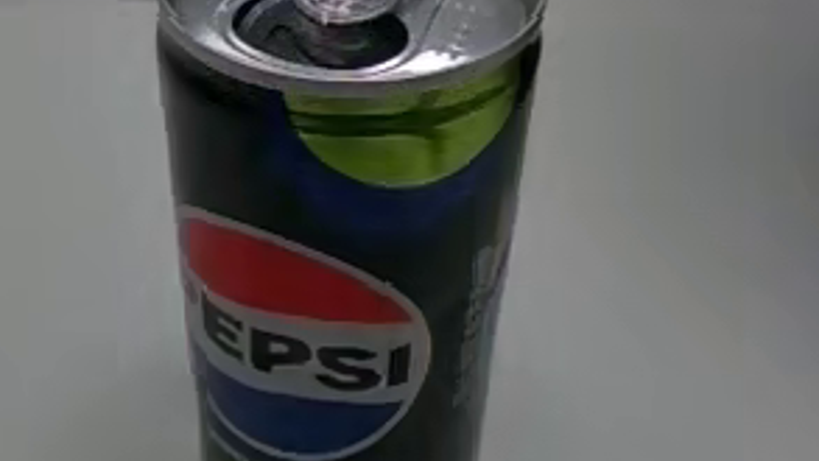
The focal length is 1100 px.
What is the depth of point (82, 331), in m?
0.238
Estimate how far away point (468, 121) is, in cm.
13.4
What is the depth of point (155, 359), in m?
0.233
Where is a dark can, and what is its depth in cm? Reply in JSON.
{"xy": [353, 230], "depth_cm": 13.9}
